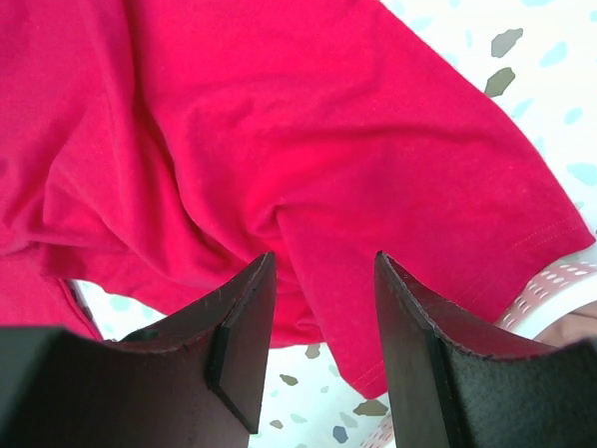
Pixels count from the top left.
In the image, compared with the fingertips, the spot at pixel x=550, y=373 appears lower.
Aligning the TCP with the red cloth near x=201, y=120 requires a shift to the left.
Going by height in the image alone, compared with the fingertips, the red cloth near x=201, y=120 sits higher.
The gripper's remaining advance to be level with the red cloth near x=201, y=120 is 13.3 cm.
